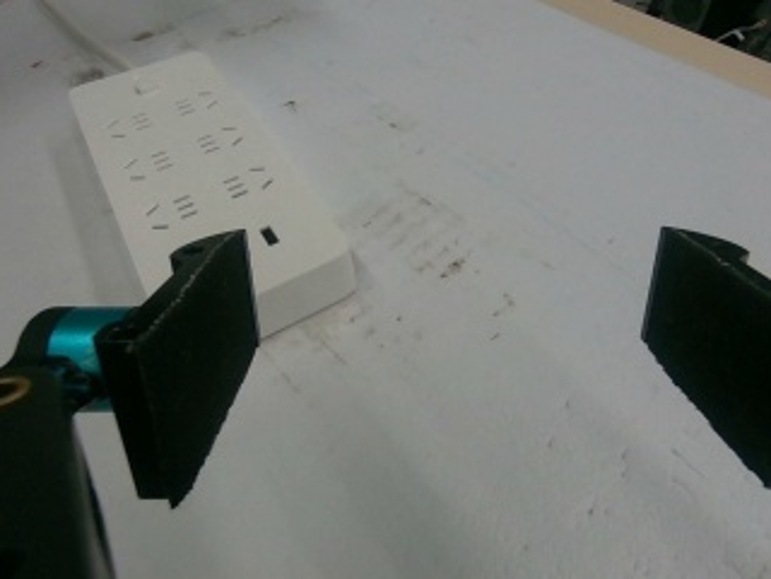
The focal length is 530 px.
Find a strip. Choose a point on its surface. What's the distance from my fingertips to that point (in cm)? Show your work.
Where the fingertips would meet: at (450, 319), depth ≈ 11.2 cm
Strip: at (206, 170), depth ≈ 26.6 cm
Forward = object depth − fingertip depth = 26.6 − 11.2 = 15.4 cm
Right of the fingertips ≈ -11.2 cm
Down from the fingertips ≈ -6.7 cm
Straight-line distance = √(forward² + right² + down²) = √(15.4² + (-11.2)² + (-6.7)²) = 20.2 cm
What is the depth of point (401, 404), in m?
0.217
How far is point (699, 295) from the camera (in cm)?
9.3
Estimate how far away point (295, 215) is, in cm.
24.4
